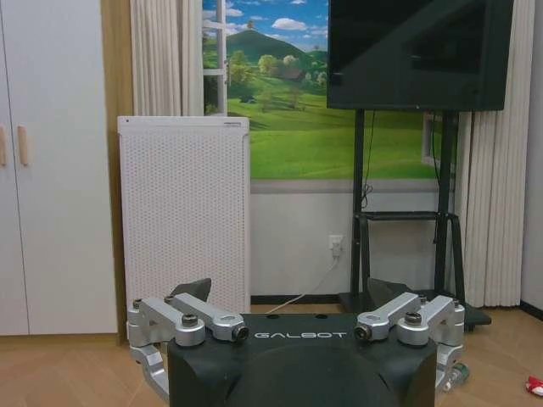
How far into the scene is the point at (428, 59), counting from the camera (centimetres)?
Estimated at 167.8 cm.
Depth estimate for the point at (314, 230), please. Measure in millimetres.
Looks like 2027 mm.
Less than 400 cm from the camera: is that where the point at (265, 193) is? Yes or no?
Yes
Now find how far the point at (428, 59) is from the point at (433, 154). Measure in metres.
The distance is about 0.562 m.
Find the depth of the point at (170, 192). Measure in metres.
Depth: 1.434 m.
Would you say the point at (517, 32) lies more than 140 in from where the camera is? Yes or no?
No
